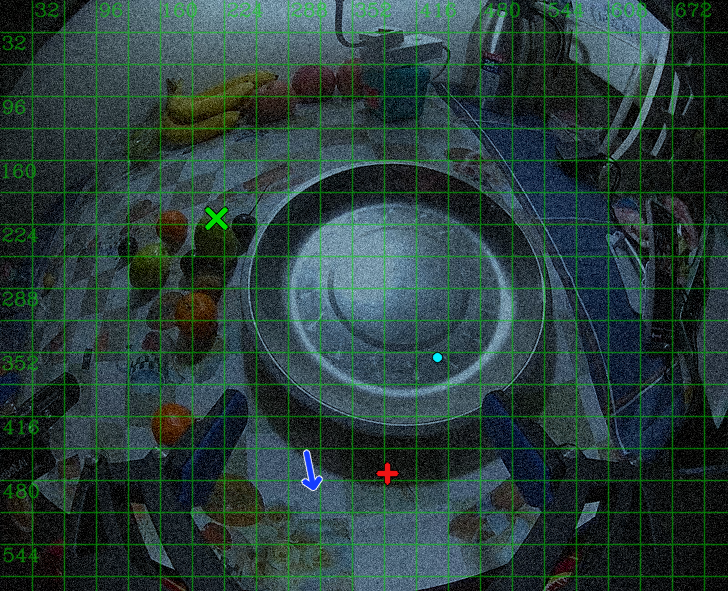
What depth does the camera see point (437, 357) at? 19.6 cm
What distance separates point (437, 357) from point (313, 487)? 12.7 cm
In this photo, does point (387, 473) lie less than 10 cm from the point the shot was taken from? No
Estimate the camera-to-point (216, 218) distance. 19.4 cm
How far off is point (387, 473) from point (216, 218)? 22.8 cm
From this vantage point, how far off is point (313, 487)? 15.7 cm
